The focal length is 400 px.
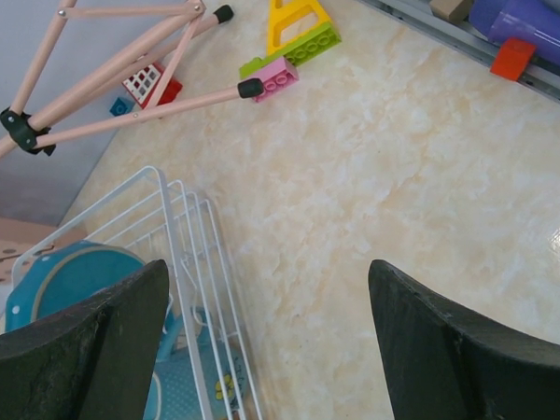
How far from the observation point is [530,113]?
1.162 feet

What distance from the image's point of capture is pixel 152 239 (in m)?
0.59

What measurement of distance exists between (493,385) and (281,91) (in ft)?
1.57

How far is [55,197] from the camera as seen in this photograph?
715 mm

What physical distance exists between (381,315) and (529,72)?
0.35m

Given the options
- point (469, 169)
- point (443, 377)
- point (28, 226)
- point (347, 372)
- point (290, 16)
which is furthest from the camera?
point (28, 226)

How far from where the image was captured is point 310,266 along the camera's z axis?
1.454 ft

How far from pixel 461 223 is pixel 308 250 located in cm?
16.0

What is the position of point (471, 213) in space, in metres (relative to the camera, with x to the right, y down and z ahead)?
(0.174, 0.003, 0.366)

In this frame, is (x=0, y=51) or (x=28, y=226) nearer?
(x=0, y=51)

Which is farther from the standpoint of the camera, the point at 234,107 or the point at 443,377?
the point at 234,107

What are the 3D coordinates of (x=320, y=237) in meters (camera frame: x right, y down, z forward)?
(0.044, 0.030, 0.443)

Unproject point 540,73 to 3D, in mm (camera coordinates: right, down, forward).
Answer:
(239, -125, 366)

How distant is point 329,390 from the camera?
40.6cm

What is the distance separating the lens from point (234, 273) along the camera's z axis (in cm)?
49.7

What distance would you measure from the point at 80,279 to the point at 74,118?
36.9 cm

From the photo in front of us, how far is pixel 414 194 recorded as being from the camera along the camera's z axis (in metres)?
0.40

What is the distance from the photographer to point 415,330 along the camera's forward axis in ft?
0.33

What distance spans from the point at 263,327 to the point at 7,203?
1.653 ft

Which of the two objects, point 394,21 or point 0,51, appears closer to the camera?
point 394,21

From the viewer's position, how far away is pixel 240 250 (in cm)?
49.8

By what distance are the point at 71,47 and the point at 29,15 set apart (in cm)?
6.5

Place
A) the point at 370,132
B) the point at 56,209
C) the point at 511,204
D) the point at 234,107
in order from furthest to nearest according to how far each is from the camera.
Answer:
the point at 56,209 > the point at 234,107 > the point at 370,132 > the point at 511,204
